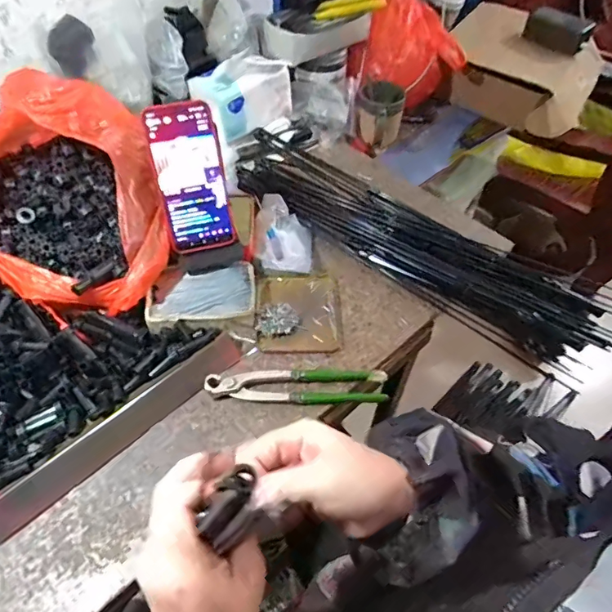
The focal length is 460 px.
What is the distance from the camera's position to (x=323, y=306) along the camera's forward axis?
23.65 inches

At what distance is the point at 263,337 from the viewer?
56.3cm

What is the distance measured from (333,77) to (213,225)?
0.47 m

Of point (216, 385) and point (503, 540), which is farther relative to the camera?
point (216, 385)

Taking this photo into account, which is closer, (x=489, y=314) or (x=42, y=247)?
(x=42, y=247)

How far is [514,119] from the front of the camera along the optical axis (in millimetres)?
951

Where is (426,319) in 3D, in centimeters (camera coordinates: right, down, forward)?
(15.4, 1.7, 59.3)

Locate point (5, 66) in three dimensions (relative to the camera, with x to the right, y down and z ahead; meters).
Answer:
(-0.445, -0.354, 0.683)

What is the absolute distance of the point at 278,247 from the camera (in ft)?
2.02

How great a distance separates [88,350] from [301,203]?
36.8cm

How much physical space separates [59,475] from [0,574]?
90 mm

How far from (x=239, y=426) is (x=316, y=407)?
87mm

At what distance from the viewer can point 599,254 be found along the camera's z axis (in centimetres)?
147.8

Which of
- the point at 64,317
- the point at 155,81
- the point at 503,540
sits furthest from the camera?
the point at 155,81

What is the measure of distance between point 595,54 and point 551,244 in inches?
28.16

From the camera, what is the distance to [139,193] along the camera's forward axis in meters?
0.53

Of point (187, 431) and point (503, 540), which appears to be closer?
point (503, 540)

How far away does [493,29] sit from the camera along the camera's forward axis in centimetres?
121.3

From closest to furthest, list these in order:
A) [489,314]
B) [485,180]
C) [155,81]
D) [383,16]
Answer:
1. [489,314]
2. [155,81]
3. [383,16]
4. [485,180]

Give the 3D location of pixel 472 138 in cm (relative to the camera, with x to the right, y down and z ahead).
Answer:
(38.0, -38.2, 106.5)

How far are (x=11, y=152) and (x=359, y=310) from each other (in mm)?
478

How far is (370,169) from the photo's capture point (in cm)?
75.9

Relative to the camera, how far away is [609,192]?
4.111 feet
